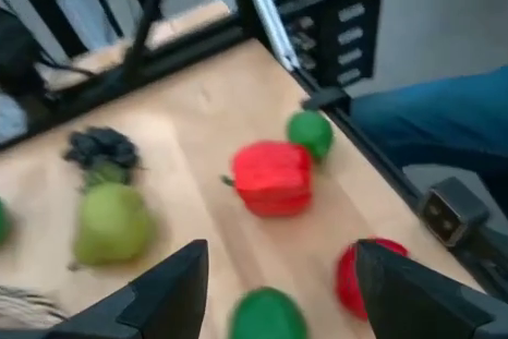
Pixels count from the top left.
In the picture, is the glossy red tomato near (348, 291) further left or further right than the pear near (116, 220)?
Right.
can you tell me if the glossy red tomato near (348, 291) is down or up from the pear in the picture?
Down.
